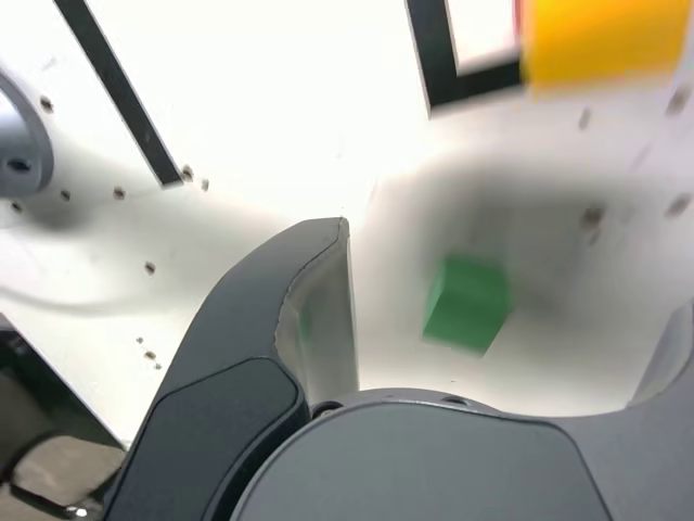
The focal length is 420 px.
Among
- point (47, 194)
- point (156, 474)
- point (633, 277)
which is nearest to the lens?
point (156, 474)

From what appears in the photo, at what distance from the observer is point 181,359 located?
0.080 m

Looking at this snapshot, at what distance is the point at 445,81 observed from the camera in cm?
21.5

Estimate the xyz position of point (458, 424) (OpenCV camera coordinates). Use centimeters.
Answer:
(1.6, 2.3, 5.9)

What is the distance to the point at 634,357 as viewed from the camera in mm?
280

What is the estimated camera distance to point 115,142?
0.285 meters

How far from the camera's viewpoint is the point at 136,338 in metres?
0.408

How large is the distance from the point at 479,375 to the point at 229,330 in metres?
0.280

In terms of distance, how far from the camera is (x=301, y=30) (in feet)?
0.713

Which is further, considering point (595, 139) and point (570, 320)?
point (570, 320)

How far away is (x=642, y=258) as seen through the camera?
0.791ft

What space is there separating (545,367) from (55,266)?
417 mm

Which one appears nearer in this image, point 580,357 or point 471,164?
point 471,164

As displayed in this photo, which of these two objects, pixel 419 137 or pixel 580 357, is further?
pixel 580 357

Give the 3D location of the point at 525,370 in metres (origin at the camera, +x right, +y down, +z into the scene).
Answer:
(0.134, 0.081, 0.310)

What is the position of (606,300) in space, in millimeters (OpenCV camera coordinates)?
(164, 24, 261)

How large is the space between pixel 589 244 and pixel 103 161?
1.056ft

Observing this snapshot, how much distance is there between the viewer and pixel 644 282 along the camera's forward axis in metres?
0.249

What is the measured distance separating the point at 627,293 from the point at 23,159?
1.345ft

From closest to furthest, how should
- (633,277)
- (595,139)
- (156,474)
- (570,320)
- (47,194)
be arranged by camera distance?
(156,474)
(595,139)
(633,277)
(570,320)
(47,194)

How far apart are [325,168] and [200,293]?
0.163 meters

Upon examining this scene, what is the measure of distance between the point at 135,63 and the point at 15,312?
1.086 feet

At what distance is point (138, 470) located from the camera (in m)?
0.063
